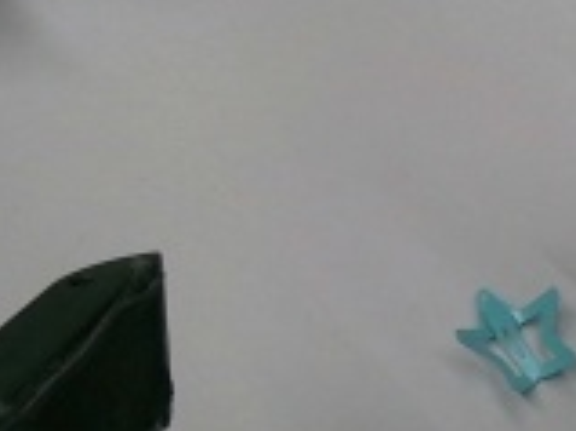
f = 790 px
**Is the point at (306, 374) at less than 30 cm from the camera? (Y/N)**
Y.

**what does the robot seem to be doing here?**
it might be about to pick something up, but it isn't clear from this one photo.

**Find the distance between the clip at (516, 338) and the camera. [centimetres] Roughly is fine.**
Approximately 17 cm.

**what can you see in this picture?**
a turquoise star-shaped clip lies on a plain pale surface at the lower right, with a dark, angular gripper-like part poking in at the lower left.

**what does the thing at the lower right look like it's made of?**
probably painted metal

